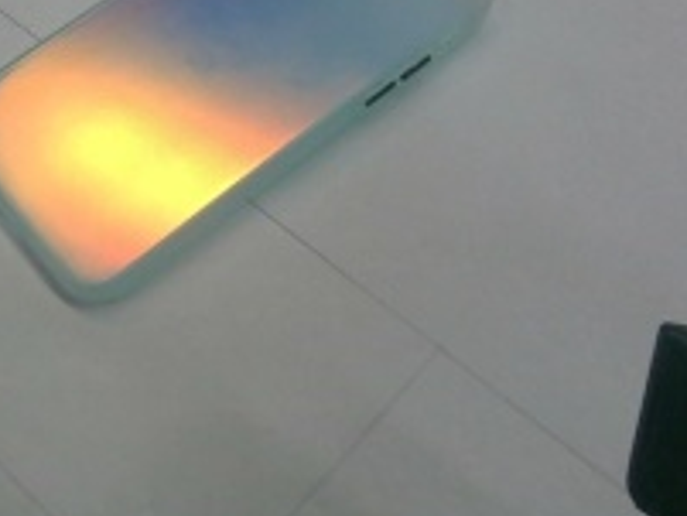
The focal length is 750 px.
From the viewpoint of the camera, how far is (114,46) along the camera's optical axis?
0.692ft

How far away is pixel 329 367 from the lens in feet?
0.601

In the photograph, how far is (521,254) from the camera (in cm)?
20.2

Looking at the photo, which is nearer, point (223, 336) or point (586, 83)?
point (223, 336)

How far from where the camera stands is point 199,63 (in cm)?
21.3

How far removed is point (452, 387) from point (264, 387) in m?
0.045

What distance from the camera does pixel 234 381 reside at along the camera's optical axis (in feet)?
0.588

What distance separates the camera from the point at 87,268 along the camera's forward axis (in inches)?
7.20

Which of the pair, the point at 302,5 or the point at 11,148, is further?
the point at 302,5

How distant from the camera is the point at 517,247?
202 mm

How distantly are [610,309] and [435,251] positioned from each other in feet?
0.143

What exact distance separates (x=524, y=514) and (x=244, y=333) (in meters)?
0.076

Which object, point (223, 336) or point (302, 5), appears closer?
point (223, 336)

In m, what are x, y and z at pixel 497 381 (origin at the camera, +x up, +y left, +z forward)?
(-0.030, -0.036, 0.187)

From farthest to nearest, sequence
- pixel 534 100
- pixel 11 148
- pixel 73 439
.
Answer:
pixel 534 100, pixel 11 148, pixel 73 439

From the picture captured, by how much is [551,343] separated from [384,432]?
0.047 meters

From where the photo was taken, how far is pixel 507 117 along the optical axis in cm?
21.9

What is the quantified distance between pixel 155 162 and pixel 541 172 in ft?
0.336

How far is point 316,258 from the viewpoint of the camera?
0.195m

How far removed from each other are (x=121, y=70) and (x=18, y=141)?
3.6 cm

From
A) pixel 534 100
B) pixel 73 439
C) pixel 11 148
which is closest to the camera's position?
pixel 73 439

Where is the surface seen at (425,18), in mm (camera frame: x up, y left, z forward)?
(69, -22, 228)

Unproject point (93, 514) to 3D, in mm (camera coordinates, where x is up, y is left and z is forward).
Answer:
(-60, 57, 162)
